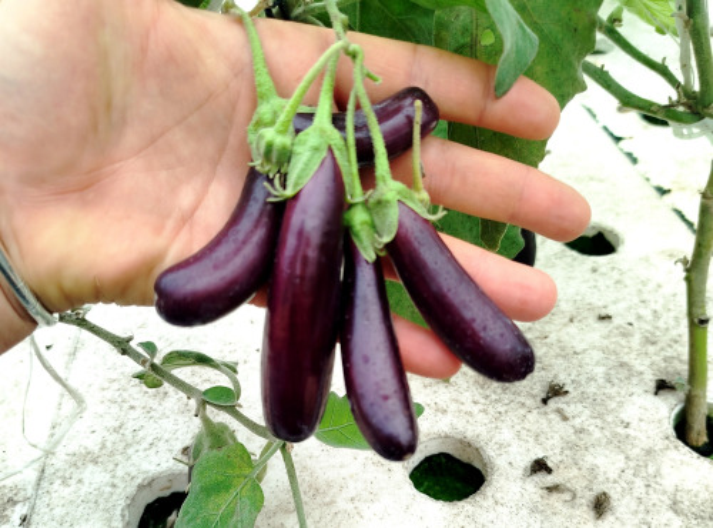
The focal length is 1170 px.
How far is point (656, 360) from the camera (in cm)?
50.2
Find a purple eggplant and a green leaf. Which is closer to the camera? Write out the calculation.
Purple eggplant: pixel (303, 307), depth ≈ 30.3 cm
Green leaf: pixel (344, 424), depth ≈ 37.8 cm
Depths: 30.3 < 37.8
Closer to the camera: purple eggplant
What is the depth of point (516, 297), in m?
0.365
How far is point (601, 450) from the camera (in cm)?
46.1
